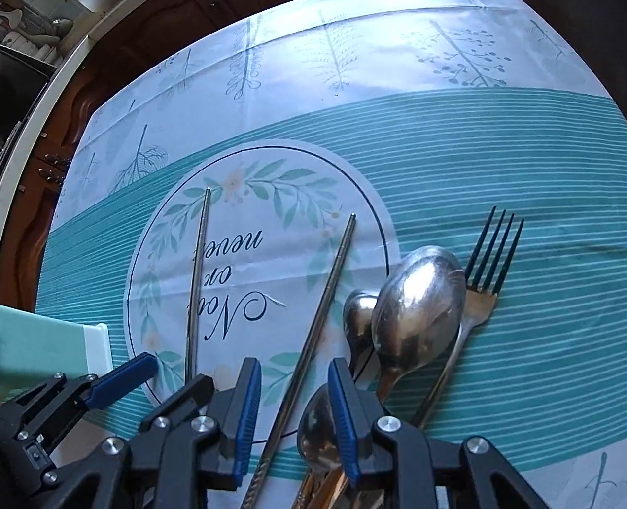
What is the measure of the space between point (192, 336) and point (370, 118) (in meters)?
0.181

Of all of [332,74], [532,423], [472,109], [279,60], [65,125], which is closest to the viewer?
[532,423]

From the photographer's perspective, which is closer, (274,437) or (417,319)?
(417,319)

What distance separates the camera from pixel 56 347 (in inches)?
6.01

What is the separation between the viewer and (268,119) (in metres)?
0.212

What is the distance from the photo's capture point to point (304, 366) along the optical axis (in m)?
0.146

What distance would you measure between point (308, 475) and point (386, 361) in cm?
7.2

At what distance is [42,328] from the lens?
145mm

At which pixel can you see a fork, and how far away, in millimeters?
[480,305], 125 millimeters

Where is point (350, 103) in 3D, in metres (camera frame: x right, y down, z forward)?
(0.027, -0.106, 0.192)

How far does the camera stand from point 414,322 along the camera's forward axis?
0.115 metres

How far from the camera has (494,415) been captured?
0.357ft

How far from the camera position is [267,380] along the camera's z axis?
15.3cm

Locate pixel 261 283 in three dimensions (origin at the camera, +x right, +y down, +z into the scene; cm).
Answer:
(-2.9, 1.6, 17.1)

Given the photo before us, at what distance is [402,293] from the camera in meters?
0.123

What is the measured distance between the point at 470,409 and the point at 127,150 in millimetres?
378

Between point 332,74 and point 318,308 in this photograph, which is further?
point 332,74

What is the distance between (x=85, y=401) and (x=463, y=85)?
0.308 m
